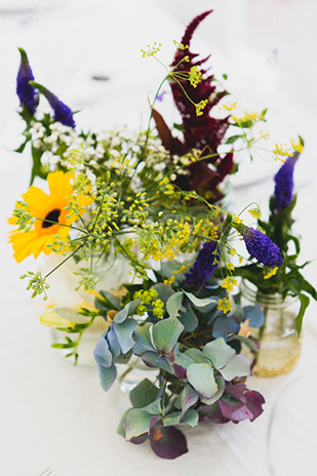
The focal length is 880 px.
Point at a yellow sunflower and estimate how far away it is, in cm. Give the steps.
Pixel: (46, 216)
Edges: (16, 261), (73, 175)
Span in the image = √((73 − 16)² + (261 − 175)²) = 103 px
Actual span ≈ 8.8 cm
Distance = focal length × actual span / span in the image = 880 × 8.8 / 103 = 75.2 cm
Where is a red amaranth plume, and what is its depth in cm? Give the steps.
Pixel: (194, 123)
Edges: (190, 23), (212, 199)
Span in the image = √((212 − 190)² + (199 − 23)²) = 177 px
Actual span ≈ 16.5 cm
Distance = focal length × actual span / span in the image = 880 × 16.5 / 177 = 82.0 cm
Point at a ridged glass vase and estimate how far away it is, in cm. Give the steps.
Pixel: (274, 331)
Edges: (252, 284), (282, 373)
Span in the image = √((282 − 252)² + (373 − 284)²) = 94 px
Actual span ≈ 9.2 cm
Distance = focal length × actual span / span in the image = 880 × 9.2 / 94 = 86.1 cm
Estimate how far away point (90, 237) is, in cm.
71.8
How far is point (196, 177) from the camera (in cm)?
83.8
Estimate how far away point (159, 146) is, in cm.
84.1
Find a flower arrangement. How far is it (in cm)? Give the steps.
Pixel: (157, 247)
Edges: (145, 53), (185, 450)
Span in the image = √((185 − 145)² + (450 − 53)²) = 399 px
Actual span ≈ 35.3 cm
Distance = focal length × actual span / span in the image = 880 × 35.3 / 399 = 77.9 cm
